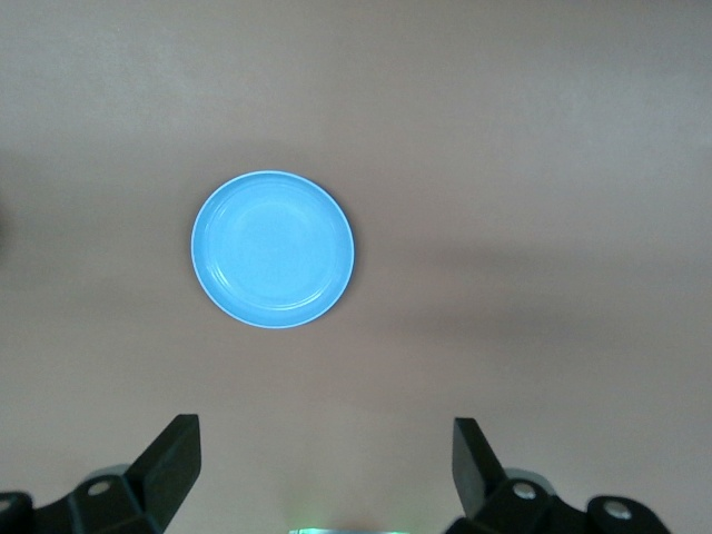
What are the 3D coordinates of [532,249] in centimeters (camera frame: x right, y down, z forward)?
(22.7, -2.5, 56.3)

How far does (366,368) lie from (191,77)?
42.6 centimetres

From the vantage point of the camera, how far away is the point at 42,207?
525 millimetres

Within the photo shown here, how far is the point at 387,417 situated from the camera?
0.619m

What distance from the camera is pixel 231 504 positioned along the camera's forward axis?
65.2 centimetres

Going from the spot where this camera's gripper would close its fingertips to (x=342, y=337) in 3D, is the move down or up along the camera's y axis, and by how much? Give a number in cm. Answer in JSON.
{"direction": "down", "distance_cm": 3.3}

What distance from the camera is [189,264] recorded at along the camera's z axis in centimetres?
55.1

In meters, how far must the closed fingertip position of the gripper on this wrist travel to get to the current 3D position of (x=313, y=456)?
0.520

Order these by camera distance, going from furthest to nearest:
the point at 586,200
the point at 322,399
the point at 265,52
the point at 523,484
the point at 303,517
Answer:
the point at 303,517, the point at 322,399, the point at 586,200, the point at 265,52, the point at 523,484

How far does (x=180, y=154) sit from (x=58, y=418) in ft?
1.368

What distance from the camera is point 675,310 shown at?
1.945 feet

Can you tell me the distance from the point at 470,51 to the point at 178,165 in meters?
0.371

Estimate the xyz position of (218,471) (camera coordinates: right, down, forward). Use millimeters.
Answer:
(-208, 300, 634)

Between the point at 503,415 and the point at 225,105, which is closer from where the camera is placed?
the point at 225,105

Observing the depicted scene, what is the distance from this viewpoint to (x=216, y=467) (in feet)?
2.074

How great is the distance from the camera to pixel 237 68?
49.3 cm

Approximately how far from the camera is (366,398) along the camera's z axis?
609 mm

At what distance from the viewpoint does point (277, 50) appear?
1.608 ft

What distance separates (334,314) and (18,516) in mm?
479

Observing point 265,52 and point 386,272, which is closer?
point 265,52

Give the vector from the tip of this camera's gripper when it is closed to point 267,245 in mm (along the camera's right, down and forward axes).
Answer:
(-104, -89, 377)

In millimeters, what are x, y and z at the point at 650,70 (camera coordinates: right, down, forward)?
(349, -238, 511)

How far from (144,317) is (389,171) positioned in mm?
373

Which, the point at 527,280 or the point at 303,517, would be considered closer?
the point at 527,280

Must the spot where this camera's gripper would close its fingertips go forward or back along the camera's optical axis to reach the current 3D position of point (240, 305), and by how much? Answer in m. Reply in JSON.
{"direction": "forward", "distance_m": 0.390}

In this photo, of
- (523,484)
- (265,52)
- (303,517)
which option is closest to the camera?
(523,484)

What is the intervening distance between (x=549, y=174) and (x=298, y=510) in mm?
605
